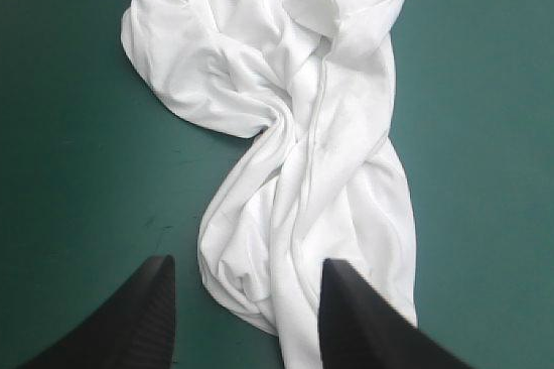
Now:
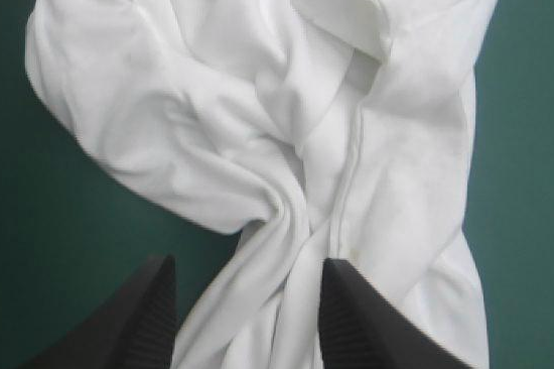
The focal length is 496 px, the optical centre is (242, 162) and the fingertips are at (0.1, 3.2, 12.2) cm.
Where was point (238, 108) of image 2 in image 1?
[251, 60]
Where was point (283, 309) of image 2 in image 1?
[280, 181]
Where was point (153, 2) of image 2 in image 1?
[200, 5]
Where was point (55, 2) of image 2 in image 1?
[143, 1]
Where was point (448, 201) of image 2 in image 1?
[379, 119]
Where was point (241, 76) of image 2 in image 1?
[252, 46]
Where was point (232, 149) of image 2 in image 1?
[246, 90]
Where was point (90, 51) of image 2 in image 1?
[163, 29]
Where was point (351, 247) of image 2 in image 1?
[321, 143]
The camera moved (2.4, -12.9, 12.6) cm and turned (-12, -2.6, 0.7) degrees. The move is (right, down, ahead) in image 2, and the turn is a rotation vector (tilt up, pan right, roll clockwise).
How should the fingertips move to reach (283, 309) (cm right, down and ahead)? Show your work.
In image 1: (280, 181)
Lens distortion: small
With the camera's turn undone = (280, 181) rotated by (12, 2.6, -0.7) degrees = (303, 75)
Disparity in y = 75 - 309 = -234 px
Pixels from centre = 75 - 162 = -87 px
Depth = (focal length * move down - pixels from centre * move ahead) / disparity = (496 * (-12.9) - (-87) * 12.6) / (-234) = (-6398.4 - (-1096.2)) / (-234) = -5302.2 / (-234) = 22.7 cm
Right of the camera = (x - centre x) * depth / focal length = (283 - 242) * 22.7 / 496 = 1.9 cm
Down from the camera = (y - centre y) * depth / focal length = (309 - 162) * 22.7 / 496 = 6.7 cm
Offset = (right, down, depth) - fingertips = (1.9, 6.7, 22.7) - (0.1, 3.2, 12.2) = (1.8, 3.5, 10.5) cm
Between the fingers? no
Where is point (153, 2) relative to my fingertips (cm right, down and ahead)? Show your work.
In image 1: (200, 5)
Lens distortion: small
With the camera's turn undone = (200, 5) rotated by (12, 2.6, -0.7) degrees = (217, -118)
Disparity in y = -118 - 2 = -120 px
Pixels from centre = -118 - 162 = -280 px
Depth = (focal length * move down - pixels from centre * move ahead) / disparity = (496 * (-12.9) - (-280) * 12.6) / (-120) = (-6398.4 - (-3528)) / (-120) = -2870.4 / (-120) = 23.9 cm
Right of the camera = (x - centre x) * depth / focal length = (153 - 242) * 23.9 / 496 = -4.3 cm
Down from the camera = (y - centre y) * depth / focal length = (2 - 162) * 23.9 / 496 = -7.7 cm
Offset = (right, down, depth) - fingertips = (-4.3, -7.7, 23.9) - (0.1, 3.2, 12.2) = (-4.4, -10.9, 11.7) cm
Between the fingers? no
